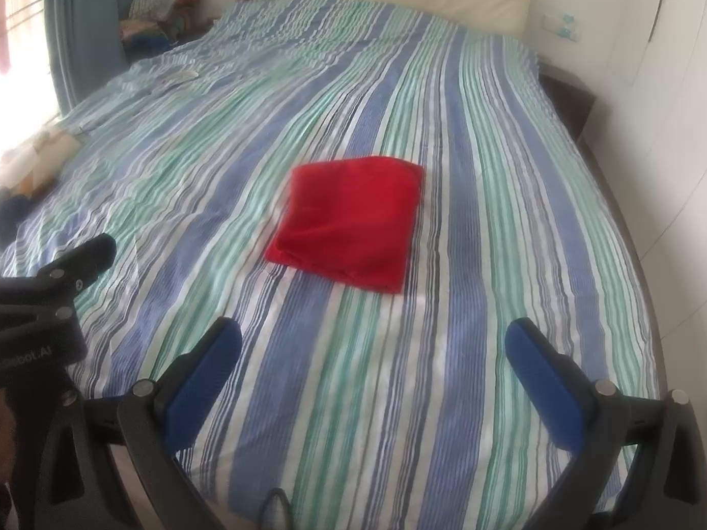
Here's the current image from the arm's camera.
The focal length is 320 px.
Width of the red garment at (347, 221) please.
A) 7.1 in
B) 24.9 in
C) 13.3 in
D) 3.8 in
A
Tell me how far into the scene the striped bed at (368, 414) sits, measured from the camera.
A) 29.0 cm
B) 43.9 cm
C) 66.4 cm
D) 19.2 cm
A
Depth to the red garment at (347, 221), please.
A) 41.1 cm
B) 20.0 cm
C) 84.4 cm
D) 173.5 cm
A
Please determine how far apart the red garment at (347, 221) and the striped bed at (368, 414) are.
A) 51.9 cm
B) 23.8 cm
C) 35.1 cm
B
